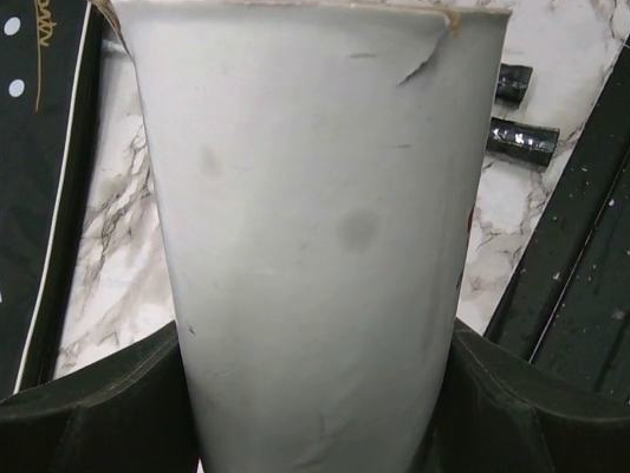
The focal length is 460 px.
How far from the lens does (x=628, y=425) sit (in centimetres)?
4.0

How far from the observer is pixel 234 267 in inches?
2.90

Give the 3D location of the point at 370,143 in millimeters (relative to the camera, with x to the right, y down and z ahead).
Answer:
(8, -13, 64)

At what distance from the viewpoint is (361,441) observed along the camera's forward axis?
0.086m

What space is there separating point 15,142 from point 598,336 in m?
0.491

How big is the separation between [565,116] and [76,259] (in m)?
0.408

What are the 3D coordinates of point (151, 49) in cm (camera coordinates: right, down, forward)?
(-2.3, -2.7, 6.8)

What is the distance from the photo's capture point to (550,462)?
0.179 ft

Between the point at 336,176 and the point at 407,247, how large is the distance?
0.017 meters

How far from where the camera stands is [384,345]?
79mm

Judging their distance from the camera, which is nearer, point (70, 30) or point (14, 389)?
point (14, 389)

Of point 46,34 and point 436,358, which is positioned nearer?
point 436,358

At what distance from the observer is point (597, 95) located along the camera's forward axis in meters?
0.333

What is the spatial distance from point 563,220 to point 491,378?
0.922 ft

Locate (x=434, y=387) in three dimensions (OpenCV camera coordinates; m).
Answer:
(0.026, 0.032, 0.097)

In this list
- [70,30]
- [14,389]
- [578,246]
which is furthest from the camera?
[70,30]

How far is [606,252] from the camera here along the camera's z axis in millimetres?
307

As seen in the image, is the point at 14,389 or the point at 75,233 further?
the point at 75,233

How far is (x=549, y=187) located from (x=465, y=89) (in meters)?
0.296

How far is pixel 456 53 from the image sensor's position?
0.209 feet

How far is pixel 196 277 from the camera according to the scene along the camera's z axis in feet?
0.261

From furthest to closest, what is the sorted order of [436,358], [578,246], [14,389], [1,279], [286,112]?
1. [1,279]
2. [14,389]
3. [578,246]
4. [436,358]
5. [286,112]

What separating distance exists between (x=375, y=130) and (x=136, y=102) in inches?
16.41
